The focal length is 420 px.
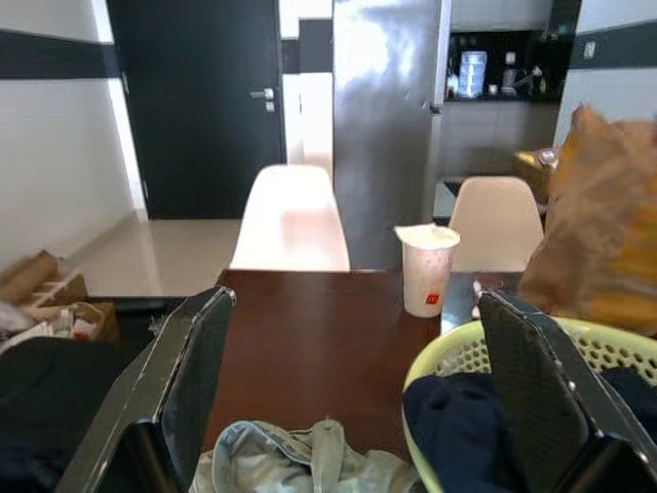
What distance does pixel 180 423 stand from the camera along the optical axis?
0.07 metres

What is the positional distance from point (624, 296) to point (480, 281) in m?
0.25

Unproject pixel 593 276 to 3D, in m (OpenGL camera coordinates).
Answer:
(0.316, -0.042, -0.500)

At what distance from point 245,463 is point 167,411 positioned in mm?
335

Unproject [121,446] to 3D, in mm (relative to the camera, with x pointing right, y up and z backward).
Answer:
(-31, -31, -63)

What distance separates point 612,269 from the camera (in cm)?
48.3

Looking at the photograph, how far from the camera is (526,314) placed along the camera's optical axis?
0.09 m

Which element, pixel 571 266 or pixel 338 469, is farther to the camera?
pixel 571 266

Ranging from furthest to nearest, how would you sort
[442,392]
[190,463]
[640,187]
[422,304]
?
[422,304], [640,187], [442,392], [190,463]

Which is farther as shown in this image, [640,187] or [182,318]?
[640,187]

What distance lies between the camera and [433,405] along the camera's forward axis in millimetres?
326

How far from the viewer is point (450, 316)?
0.63 metres

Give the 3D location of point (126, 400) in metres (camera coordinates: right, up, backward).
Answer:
(-0.034, -0.026, -0.069)

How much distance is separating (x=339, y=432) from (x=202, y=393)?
331 mm

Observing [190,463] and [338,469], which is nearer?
[190,463]

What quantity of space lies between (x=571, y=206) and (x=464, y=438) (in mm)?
373

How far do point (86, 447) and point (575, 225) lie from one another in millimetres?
578

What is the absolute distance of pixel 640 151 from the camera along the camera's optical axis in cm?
48.5

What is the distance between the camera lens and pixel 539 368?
8.0cm

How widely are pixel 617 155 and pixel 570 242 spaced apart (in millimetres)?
116

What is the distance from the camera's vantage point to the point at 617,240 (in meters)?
0.47

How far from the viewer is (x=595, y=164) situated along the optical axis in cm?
50.8

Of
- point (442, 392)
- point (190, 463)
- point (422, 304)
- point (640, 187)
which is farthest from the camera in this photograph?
point (422, 304)
